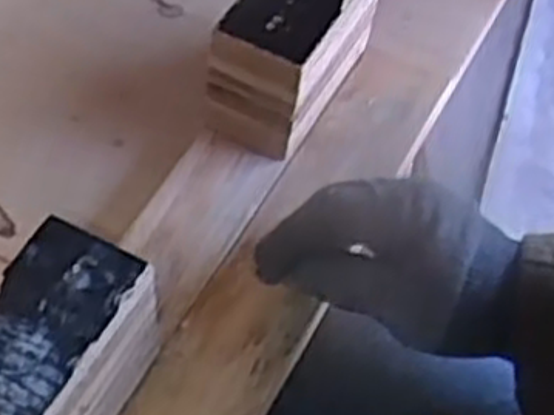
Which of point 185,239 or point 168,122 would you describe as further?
point 168,122

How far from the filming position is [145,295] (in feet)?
1.714

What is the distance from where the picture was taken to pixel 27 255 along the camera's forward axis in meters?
0.511

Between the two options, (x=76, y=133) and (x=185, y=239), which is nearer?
(x=185, y=239)

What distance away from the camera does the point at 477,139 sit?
58.02 inches

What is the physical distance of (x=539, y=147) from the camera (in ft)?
4.678

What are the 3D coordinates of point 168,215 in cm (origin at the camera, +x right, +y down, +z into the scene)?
(-6.4, 0.5, 63.6)

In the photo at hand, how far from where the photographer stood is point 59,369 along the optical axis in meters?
0.479

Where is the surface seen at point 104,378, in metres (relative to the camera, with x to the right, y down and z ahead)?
(-0.083, 0.082, 0.518)

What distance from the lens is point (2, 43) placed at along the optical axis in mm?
733

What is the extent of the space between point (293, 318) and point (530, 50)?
1002 mm

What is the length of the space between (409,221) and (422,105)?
0.637 feet

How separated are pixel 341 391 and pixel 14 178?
0.252 metres

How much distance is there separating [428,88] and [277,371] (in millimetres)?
227

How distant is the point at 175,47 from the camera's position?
743 mm

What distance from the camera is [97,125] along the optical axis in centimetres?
70.6

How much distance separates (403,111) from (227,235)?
5.81 inches

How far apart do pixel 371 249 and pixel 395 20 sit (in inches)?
10.27

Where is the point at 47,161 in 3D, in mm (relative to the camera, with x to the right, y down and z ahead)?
(-147, -30, 684)

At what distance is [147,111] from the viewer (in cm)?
71.1
